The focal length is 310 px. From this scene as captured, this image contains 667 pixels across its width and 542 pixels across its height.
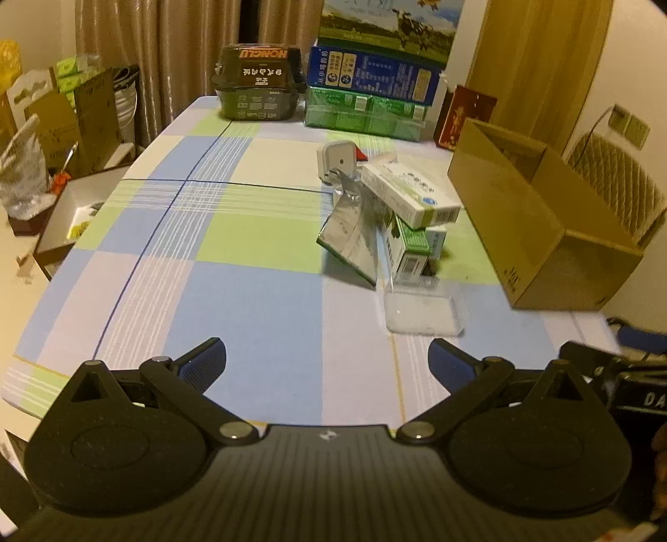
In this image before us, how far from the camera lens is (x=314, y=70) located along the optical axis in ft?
1.818

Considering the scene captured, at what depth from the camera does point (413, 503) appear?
40 millimetres

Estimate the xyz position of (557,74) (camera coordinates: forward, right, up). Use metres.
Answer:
(0.657, 0.750, 0.627)

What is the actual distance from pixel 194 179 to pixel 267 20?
1273mm

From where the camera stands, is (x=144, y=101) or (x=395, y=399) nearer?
(x=395, y=399)

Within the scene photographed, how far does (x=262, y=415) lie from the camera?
0.231 m

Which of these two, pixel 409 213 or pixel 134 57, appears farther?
pixel 134 57

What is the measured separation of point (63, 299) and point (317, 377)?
0.999ft

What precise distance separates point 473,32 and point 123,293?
3.389 ft

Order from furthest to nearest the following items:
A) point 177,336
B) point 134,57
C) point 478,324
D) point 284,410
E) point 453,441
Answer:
point 134,57 → point 478,324 → point 177,336 → point 284,410 → point 453,441

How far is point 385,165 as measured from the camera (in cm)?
40.2

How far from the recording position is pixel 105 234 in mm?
347

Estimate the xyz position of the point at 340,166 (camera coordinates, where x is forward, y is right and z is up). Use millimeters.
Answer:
(481, 21, 159)

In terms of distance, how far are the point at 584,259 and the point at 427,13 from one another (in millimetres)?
530

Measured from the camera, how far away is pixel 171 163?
0.485 m

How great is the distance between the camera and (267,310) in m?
0.306

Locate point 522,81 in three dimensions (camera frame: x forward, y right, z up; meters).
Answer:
(0.697, 0.603, 0.573)

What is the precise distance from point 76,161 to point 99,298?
985 mm

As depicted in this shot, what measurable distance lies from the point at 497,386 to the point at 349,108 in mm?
653

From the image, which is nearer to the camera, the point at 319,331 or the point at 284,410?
the point at 284,410

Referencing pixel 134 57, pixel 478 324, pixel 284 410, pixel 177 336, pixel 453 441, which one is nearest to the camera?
pixel 453 441

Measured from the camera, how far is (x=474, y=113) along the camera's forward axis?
0.583 m

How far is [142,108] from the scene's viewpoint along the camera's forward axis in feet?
4.377
